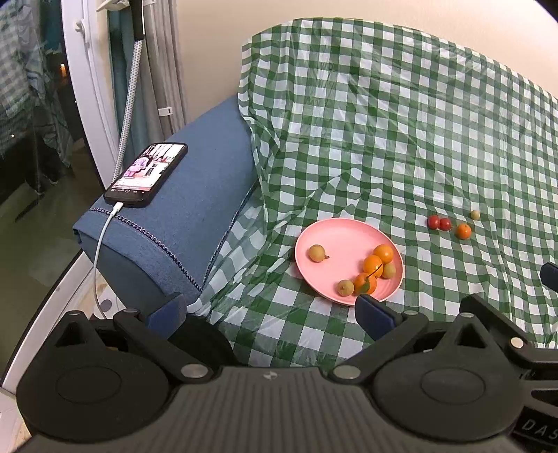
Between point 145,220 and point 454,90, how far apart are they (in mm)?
858

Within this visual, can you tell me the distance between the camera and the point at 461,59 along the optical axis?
19.39 inches

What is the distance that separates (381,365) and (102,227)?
328 millimetres

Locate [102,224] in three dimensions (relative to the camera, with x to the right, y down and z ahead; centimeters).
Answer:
(-21.6, -1.1, 27.9)

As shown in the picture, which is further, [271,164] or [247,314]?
[271,164]

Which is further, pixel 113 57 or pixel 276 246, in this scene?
pixel 113 57

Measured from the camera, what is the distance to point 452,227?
52.2 cm

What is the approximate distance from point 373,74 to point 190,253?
674 millimetres

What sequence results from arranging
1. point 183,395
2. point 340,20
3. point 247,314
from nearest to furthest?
point 183,395 < point 247,314 < point 340,20

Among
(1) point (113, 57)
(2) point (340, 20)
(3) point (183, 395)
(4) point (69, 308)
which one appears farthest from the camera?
(4) point (69, 308)

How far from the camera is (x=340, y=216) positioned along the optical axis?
0.543 metres

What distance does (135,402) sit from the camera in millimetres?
42

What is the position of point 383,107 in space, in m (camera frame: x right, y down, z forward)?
(0.314, -0.354, 0.620)

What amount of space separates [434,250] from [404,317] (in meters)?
0.481

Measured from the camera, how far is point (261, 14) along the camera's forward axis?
0.694 metres

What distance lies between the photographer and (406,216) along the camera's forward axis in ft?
1.808

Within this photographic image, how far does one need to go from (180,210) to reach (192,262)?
0.237 feet

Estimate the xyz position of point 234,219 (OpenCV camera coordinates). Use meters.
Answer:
(-0.070, -0.026, 0.488)

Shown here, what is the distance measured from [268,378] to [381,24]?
0.875m

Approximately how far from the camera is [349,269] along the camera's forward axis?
0.439 metres

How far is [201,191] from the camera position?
1.240ft

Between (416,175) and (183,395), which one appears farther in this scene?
(416,175)

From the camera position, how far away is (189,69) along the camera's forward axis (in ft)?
2.986
